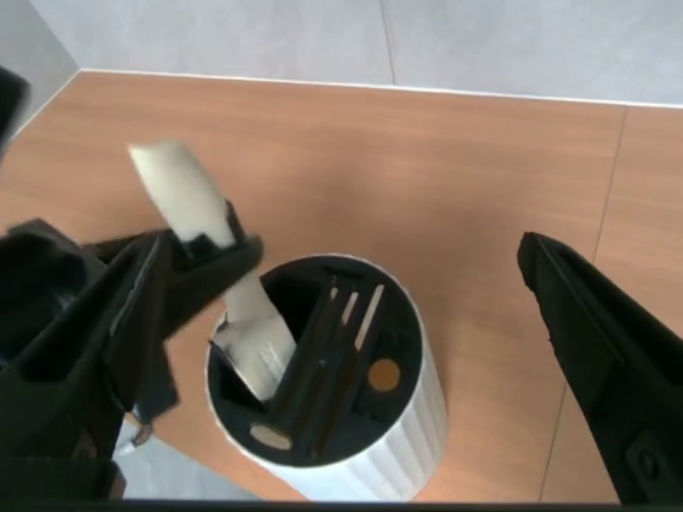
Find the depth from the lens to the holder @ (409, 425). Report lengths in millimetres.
Roughly 284 mm from the viewpoint.
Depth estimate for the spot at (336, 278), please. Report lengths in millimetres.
About 322 mm from the camera.
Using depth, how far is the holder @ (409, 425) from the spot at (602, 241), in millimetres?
The distance is about 371 mm.
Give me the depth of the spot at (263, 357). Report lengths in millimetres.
It's about 280 mm away.
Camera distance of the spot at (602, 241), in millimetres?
532 mm, roughly.
